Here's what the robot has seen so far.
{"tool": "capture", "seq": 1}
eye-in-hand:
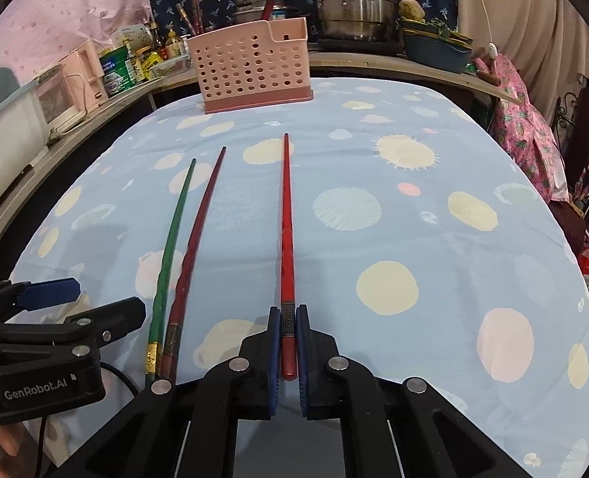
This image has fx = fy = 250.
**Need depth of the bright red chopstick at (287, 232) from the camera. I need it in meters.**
0.164

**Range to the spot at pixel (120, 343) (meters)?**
0.122

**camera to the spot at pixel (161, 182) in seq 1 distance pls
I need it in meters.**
0.238

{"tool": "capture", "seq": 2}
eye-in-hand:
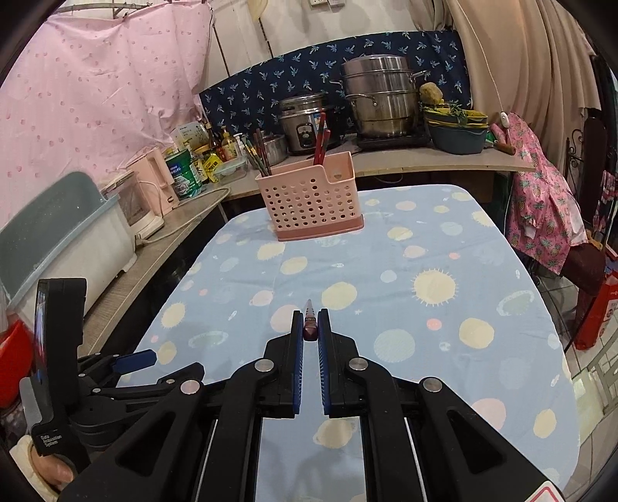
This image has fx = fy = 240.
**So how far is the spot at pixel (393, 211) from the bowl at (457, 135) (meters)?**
0.428

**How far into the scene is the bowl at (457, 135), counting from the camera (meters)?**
0.589

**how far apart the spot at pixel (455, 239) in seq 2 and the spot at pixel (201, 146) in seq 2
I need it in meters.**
1.294

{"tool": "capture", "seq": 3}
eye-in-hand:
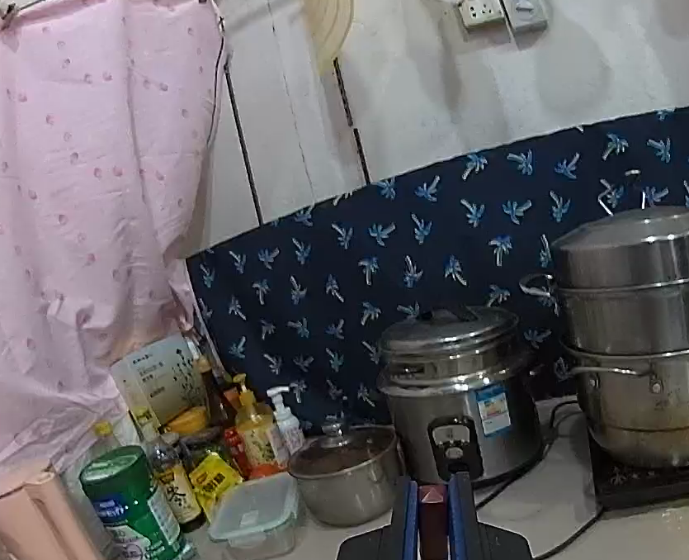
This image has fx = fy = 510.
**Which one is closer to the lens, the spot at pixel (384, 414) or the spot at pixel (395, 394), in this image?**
spot at pixel (395, 394)

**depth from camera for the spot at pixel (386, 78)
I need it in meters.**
1.088

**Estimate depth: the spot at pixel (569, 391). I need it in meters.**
0.941

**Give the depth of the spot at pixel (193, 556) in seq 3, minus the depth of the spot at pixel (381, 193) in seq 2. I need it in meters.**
0.196

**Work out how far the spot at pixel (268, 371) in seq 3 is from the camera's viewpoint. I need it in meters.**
1.210

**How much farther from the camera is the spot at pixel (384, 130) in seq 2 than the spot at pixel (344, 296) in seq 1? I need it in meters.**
0.621

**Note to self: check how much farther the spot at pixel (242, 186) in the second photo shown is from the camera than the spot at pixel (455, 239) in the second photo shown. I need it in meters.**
0.462

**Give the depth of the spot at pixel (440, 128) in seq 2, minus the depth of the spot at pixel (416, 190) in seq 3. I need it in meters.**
-0.361

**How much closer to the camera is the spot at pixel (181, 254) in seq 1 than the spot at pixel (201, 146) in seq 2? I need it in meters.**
0.960

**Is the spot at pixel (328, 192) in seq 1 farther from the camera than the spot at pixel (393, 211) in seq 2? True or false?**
False

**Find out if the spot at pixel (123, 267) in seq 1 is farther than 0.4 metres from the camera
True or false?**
False

